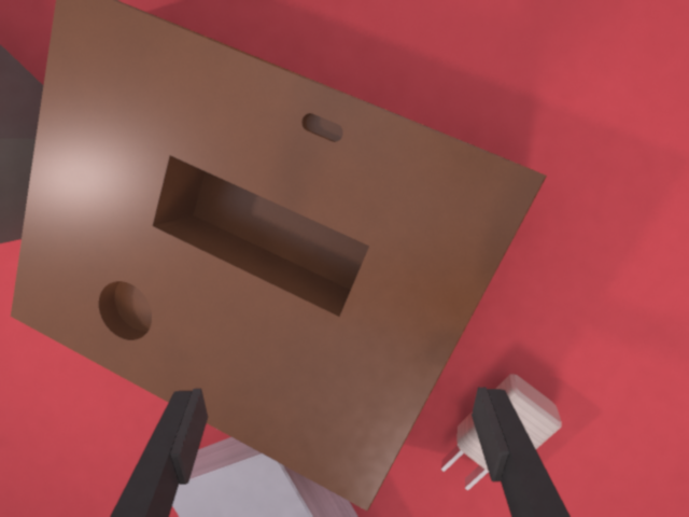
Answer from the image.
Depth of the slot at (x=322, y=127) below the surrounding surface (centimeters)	0.4
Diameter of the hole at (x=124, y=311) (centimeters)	2.5
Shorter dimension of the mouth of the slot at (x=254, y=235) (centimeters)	2.7
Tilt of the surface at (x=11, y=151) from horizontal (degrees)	90
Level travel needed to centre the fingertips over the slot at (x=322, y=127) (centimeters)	7.1
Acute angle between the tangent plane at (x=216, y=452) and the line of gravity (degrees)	0
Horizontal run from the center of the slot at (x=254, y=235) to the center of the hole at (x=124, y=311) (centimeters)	6.6
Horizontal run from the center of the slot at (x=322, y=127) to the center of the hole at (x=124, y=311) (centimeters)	10.7
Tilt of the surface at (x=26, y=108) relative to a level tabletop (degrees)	90
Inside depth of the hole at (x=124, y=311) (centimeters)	0.9
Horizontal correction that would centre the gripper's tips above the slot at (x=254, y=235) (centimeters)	5.3
